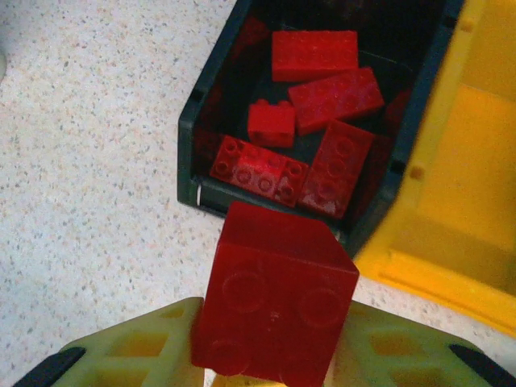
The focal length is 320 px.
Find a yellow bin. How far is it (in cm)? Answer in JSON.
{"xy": [443, 245], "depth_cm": 22.4}
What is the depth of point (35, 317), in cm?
23.4
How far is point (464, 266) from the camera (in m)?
0.221
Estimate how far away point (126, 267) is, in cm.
23.7
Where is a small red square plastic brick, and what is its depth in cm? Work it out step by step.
Pixel: (284, 278)
Edge pixels: (209, 279), (343, 319)
Size in the image = sqrt((343 - 209)^2 + (319 - 279)^2) = 140 px
Physical size ≈ 3.0 cm
Depth = focal length * physical size / size in the image = 320 * 3.0 / 140 = 6.9 cm
